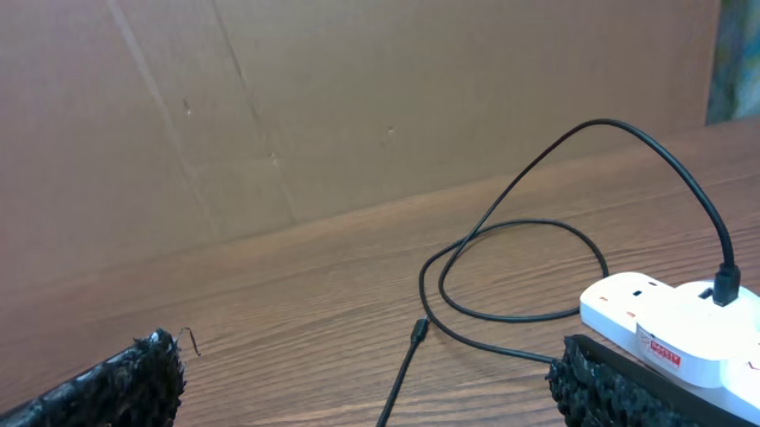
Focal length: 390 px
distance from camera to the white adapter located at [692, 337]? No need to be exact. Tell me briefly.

Estimated at 22 centimetres.

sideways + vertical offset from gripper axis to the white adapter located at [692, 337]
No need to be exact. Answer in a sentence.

The gripper should go 18 centimetres to the right and 9 centimetres down.

